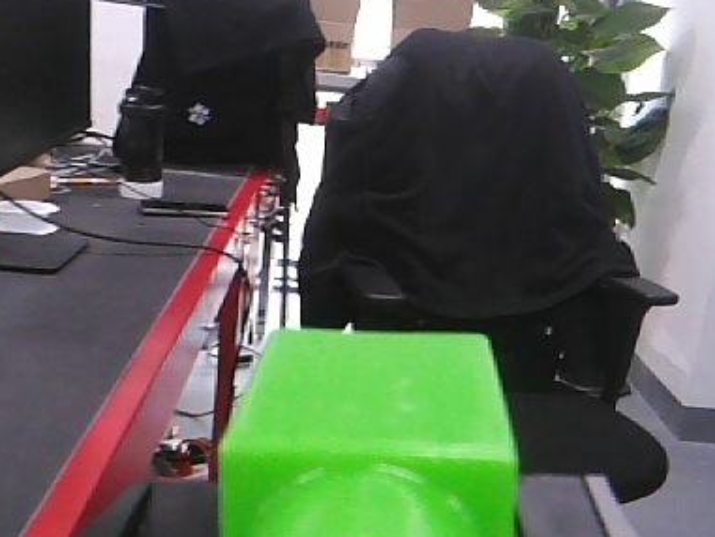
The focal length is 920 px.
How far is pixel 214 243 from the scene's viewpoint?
4.994ft

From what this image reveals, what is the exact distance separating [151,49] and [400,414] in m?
2.08

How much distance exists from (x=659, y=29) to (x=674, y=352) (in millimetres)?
1100

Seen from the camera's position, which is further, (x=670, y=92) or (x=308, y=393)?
(x=670, y=92)

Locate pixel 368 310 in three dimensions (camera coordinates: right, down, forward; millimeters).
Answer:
(19, 73, 1597)

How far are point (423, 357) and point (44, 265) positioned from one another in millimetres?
1272

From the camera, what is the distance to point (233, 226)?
1.66 meters

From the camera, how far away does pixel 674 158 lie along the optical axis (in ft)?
9.46

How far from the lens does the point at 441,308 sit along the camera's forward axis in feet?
6.00

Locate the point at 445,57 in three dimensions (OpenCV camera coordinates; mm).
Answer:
(174, -417, 1834)

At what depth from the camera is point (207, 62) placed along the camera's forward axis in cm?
202.0

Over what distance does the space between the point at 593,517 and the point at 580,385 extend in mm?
1916

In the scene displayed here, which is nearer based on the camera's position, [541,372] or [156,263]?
[156,263]

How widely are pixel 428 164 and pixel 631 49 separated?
1.45 m

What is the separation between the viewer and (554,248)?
1.90 meters

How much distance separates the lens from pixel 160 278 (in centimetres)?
131.5

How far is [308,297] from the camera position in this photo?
1811 mm

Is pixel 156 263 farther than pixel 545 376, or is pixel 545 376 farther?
pixel 545 376

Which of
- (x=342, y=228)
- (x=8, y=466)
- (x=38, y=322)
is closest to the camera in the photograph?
(x=8, y=466)

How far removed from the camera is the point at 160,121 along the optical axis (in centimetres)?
176.1

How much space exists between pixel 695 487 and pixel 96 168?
1726mm

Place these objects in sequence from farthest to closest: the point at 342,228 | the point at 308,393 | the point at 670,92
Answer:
the point at 670,92, the point at 342,228, the point at 308,393

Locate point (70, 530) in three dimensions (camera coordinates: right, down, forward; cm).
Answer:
(-21.2, 19.3, 68.4)
